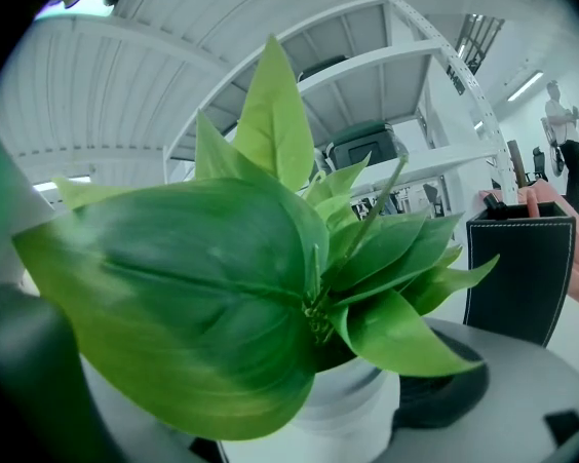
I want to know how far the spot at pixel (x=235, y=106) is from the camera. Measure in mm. 969 mm, roughly.
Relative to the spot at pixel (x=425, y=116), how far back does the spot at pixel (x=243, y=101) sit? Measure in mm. That's about 302 mm.
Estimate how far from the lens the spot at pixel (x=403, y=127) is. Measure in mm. 773 mm from the camera.
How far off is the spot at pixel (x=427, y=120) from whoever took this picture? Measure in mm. Approximately 622 mm.
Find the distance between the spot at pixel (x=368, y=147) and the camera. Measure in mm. I'd say 528 mm.
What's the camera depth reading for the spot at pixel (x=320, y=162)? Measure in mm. Maybe 669 mm.
